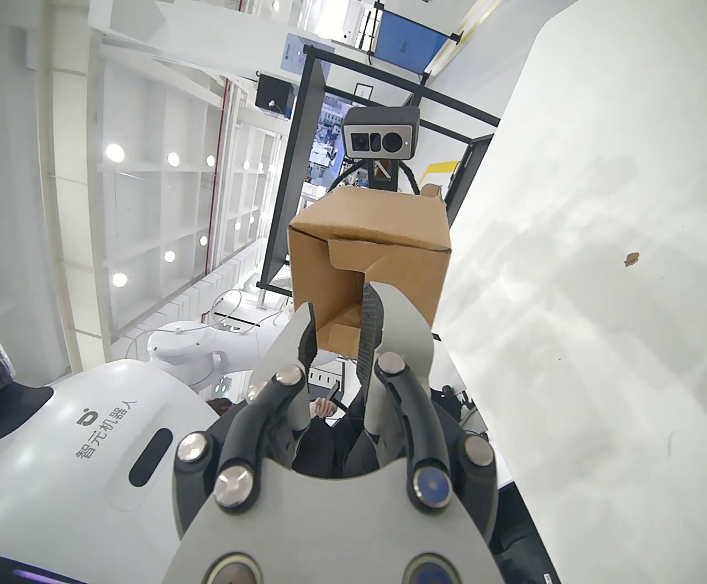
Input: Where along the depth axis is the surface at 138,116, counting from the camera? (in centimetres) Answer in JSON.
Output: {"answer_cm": 334.4}
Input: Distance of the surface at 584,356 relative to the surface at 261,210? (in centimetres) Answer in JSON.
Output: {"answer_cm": 616.5}
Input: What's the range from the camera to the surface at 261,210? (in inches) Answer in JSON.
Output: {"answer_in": 226.9}
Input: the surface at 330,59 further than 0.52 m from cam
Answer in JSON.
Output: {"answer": true}
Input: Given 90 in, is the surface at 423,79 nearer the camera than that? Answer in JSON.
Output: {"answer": false}
